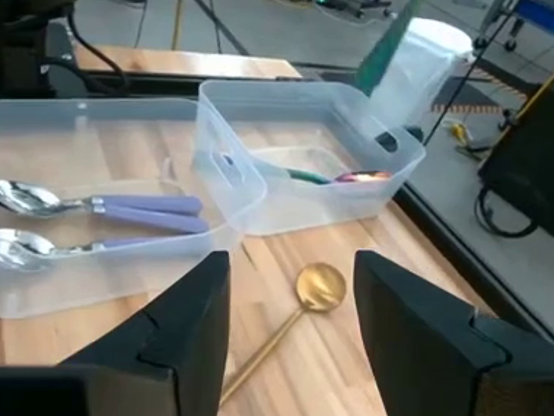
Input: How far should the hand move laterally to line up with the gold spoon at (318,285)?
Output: right 3.9 centimetres
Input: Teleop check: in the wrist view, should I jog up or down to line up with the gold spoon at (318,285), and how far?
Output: down 14.8 centimetres
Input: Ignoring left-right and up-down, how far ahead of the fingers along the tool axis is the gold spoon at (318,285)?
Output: 22.5 centimetres
